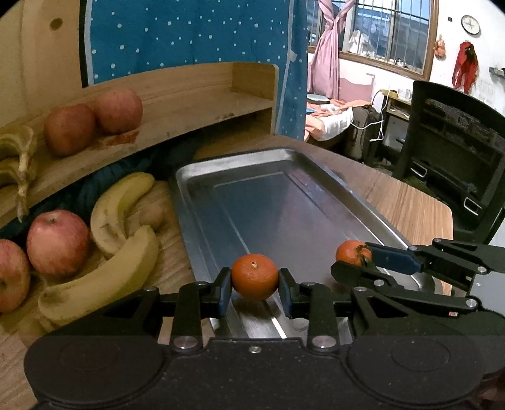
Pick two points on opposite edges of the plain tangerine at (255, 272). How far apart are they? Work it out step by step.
Real size ≈ 2.9 cm
Endpoints: (255, 254), (255, 300)
Size in pixels = 300 − 254 = 46 px
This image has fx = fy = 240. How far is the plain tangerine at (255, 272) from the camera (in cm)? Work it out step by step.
Distance = focal length × real size / size in pixels = 240 × 2.9 / 46 = 15.1 cm
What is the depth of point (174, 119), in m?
0.296
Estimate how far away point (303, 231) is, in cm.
23.6
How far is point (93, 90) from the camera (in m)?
0.237
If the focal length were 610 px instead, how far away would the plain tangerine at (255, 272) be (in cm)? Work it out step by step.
Distance = focal length × real size / size in pixels = 610 × 2.9 / 46 = 38.5 cm
